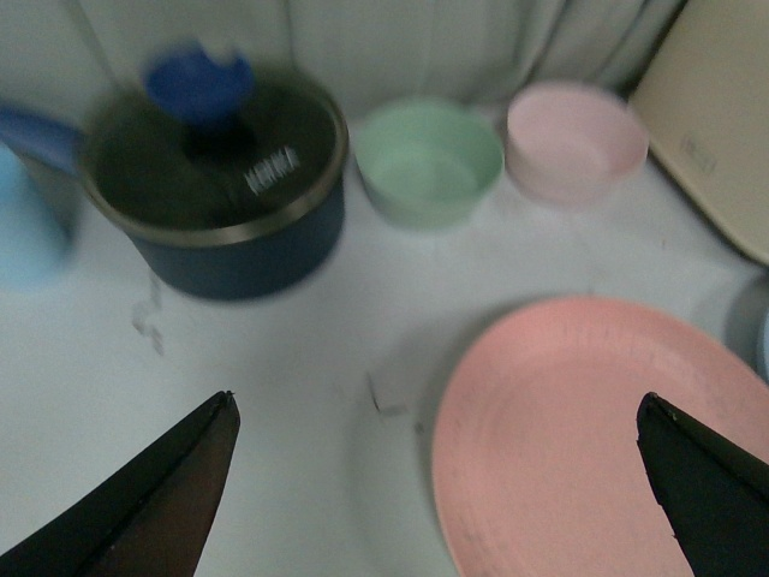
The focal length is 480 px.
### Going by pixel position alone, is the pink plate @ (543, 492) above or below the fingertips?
below

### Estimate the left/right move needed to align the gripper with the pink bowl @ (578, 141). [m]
right by 0.174

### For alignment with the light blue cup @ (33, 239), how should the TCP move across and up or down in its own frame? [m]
left by 0.246; down by 0.059

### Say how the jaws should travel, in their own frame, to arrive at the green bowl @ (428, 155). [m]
right by 0.031; down by 0.036; forward by 0.354

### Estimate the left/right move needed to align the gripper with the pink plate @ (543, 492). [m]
right by 0.086

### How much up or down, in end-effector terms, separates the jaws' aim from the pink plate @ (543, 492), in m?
down by 0.173

